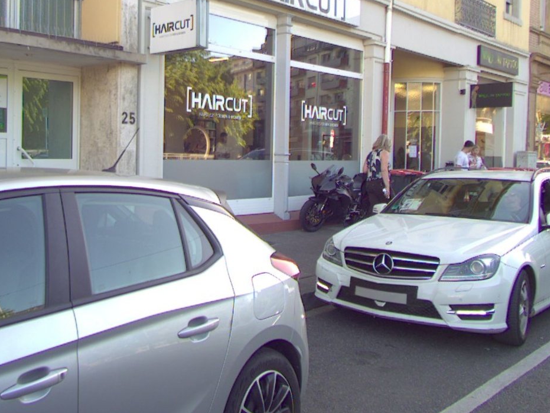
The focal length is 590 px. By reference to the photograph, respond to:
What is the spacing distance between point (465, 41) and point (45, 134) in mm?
11536

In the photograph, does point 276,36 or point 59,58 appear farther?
point 276,36

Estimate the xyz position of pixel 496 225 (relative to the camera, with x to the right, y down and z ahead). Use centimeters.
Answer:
(191, 14, 580)

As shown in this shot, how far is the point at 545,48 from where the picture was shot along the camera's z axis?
820 inches

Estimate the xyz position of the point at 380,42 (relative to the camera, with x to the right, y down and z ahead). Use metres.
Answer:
(2.11, -3.26, 12.59)

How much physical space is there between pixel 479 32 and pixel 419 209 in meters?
11.2

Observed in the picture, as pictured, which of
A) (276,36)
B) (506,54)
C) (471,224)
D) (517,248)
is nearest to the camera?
(517,248)

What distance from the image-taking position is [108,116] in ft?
24.6

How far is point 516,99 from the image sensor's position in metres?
19.3

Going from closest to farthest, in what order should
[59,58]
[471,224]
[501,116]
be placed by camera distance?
[471,224] < [59,58] < [501,116]

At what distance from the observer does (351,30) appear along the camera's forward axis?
12.0 m

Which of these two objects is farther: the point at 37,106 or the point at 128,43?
the point at 37,106

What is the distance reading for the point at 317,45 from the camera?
1355cm

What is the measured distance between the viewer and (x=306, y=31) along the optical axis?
10.9m

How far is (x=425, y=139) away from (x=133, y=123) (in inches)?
488

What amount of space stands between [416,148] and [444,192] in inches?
440

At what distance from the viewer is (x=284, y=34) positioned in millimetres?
10131

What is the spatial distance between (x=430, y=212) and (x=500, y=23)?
43.4 feet

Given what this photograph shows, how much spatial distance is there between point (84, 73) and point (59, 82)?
2.25 feet

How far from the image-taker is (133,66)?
24.5ft

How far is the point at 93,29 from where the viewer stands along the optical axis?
756 centimetres

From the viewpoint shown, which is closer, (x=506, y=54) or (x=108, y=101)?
(x=108, y=101)

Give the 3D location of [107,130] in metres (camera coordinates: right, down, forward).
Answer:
(-2.22, -0.97, 7.55)
